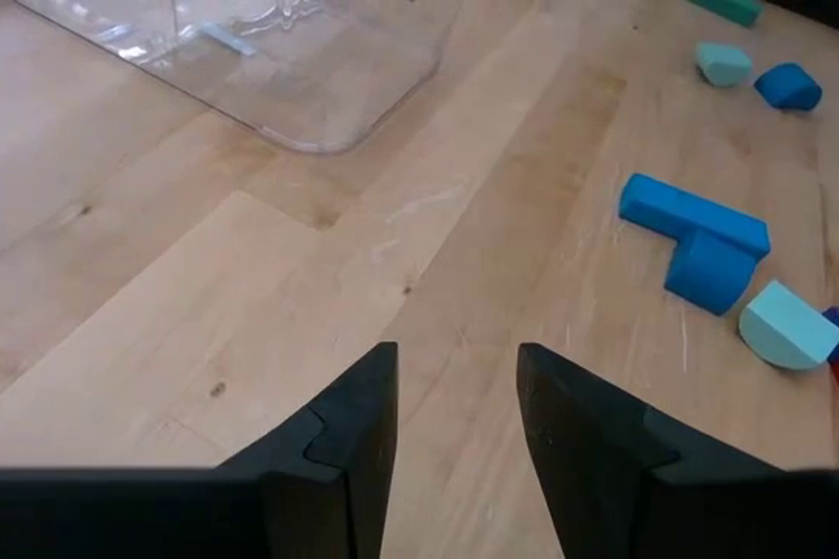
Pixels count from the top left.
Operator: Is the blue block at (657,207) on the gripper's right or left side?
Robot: Relative to the gripper, the blue block at (657,207) is on the right.
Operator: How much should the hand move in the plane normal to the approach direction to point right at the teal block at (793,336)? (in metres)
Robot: In the gripper's own frame, pointing the fingers straight at the teal block at (793,336) calls for a shift of 0.16 metres right and 0.04 metres down.
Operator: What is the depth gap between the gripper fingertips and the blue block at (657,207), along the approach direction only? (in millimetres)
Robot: Depth-wise, along the approach, the blue block at (657,207) lies in front of the fingers by 161 millimetres.
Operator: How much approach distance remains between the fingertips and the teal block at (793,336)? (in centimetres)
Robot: The fingertips would draw even with the teal block at (793,336) after a forward move of 10 centimetres.
